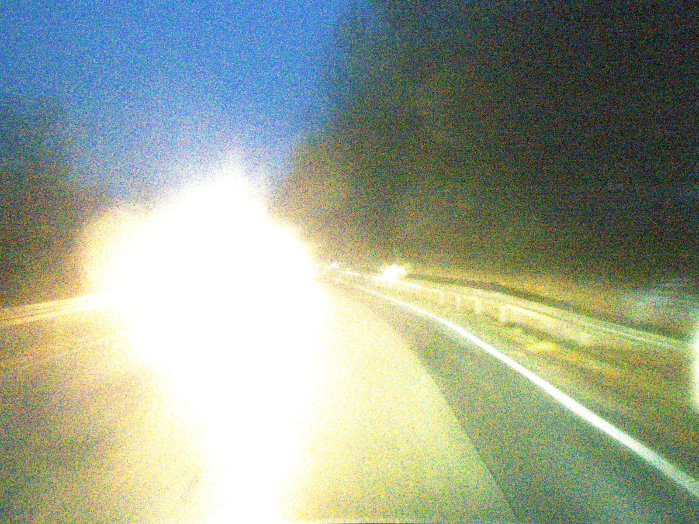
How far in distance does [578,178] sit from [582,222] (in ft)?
6.38

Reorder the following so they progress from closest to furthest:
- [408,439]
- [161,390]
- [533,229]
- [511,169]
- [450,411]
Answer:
[408,439] → [450,411] → [161,390] → [533,229] → [511,169]

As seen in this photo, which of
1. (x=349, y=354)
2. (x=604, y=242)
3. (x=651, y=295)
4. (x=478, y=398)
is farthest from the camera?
(x=604, y=242)

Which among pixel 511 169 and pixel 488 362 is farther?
pixel 511 169

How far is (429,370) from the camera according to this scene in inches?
396

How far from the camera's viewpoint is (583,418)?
7096 millimetres

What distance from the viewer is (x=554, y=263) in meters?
20.9

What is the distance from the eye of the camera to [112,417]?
7.28 meters

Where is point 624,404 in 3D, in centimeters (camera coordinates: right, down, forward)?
(296, 146, 747)

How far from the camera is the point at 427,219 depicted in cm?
4255

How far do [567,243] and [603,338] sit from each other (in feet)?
31.5

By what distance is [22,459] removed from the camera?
593 cm

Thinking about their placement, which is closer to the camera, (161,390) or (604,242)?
(161,390)

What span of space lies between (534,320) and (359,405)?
10590 millimetres

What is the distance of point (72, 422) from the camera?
704 cm

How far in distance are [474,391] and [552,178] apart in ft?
54.1

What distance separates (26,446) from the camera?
624 cm

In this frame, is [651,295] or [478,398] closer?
[478,398]

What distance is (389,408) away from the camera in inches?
295

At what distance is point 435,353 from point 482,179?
64.5ft

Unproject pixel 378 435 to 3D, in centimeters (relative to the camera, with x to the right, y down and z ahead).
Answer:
(28, 154, 657)

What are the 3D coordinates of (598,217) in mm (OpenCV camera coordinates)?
(7697, -1306, 21506)

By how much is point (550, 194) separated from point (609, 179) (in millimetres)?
8002
